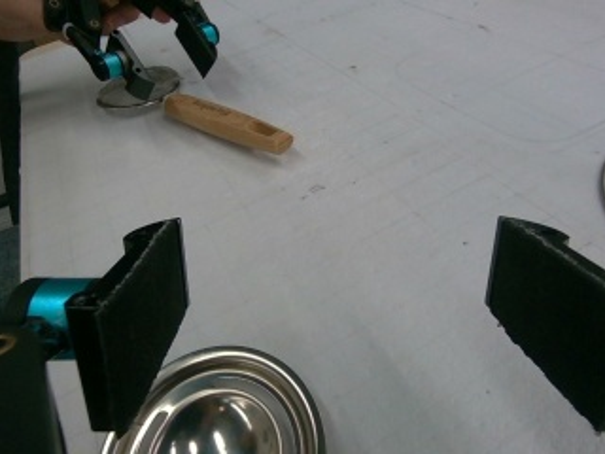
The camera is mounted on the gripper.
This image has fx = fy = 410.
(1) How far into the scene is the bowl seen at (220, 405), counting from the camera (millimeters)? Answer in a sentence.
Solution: Seen from the camera, the bowl seen at (220, 405) lies at a depth of 143 millimeters.
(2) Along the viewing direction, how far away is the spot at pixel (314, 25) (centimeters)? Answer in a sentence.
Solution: The spot at pixel (314, 25) appears at a camera distance of 40.3 centimeters.
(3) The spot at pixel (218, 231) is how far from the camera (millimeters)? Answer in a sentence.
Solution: The spot at pixel (218, 231) sits 219 millimeters from the camera.
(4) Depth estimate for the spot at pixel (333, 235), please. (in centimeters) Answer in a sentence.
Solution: The spot at pixel (333, 235) lies at roughly 20.5 centimeters from the camera.
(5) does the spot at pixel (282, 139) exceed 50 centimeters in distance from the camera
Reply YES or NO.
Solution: NO.
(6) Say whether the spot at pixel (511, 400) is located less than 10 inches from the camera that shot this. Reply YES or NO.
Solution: YES.
